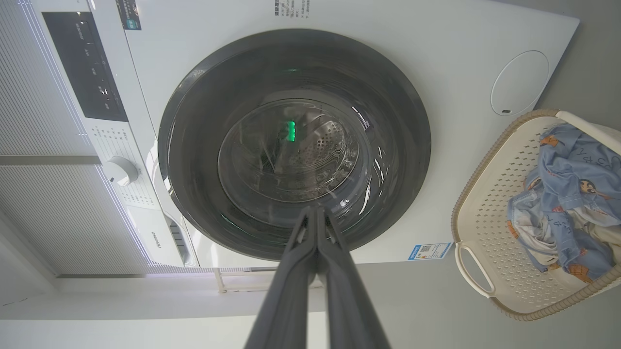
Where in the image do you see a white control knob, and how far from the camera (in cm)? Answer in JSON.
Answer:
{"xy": [120, 170], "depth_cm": 41.8}

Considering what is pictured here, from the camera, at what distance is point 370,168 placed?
465 millimetres

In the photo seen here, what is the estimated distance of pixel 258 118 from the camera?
0.403 metres

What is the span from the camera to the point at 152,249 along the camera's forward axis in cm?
55.8

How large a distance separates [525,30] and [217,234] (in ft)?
2.113

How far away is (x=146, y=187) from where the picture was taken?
45.7cm

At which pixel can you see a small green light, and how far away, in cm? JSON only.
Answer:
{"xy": [291, 131], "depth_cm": 44.8}

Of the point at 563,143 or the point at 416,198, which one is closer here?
the point at 563,143

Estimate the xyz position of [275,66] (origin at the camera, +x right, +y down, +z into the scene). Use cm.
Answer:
(-4.6, -14.8, 32.2)

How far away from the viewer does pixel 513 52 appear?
0.368 metres

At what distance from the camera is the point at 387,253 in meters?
0.627

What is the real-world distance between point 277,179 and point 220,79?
9.37 inches

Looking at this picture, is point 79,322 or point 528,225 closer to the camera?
point 528,225

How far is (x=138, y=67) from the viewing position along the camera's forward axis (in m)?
0.337

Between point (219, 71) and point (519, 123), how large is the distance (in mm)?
436

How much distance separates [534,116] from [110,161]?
2.192 feet

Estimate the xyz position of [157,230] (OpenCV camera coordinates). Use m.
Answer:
(-0.335, 0.121, 0.522)

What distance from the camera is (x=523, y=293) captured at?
14.78 inches

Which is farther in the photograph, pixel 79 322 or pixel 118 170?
pixel 79 322
